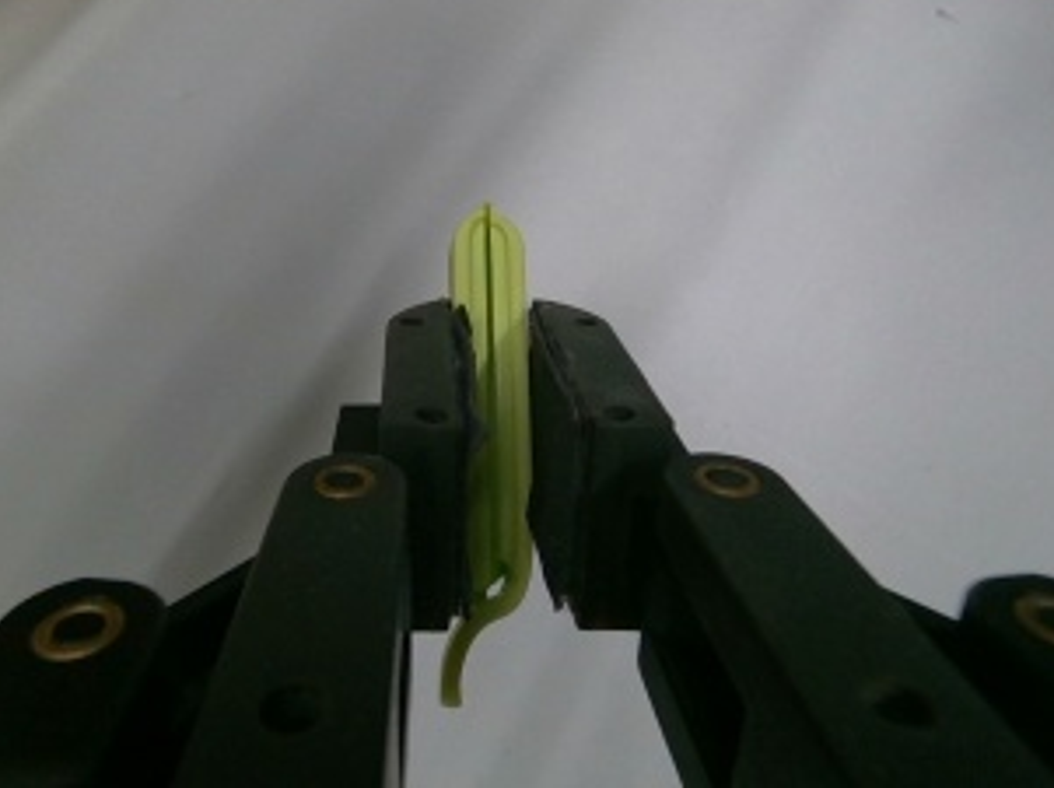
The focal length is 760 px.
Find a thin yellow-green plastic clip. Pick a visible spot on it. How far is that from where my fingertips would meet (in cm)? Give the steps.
Where the fingertips would meet: at (509, 381), depth: about 11.2 cm
Thin yellow-green plastic clip: at (488, 292), depth: about 9.8 cm
Forward = object depth - fingertip depth = 9.8 - 11.2 = -1.4 cm
Right of the fingertips: about -0.4 cm
Down from the fingertips: about -1.2 cm
Straight-line distance = sqrt(forward^2 + right^2 + down^2) = sqrt((-1.4)^2 + (-0.4)^2 + (-1.2)^2) = 1.9 cm
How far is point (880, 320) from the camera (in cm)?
16.8
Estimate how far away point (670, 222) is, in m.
0.171
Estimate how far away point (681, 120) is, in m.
0.178
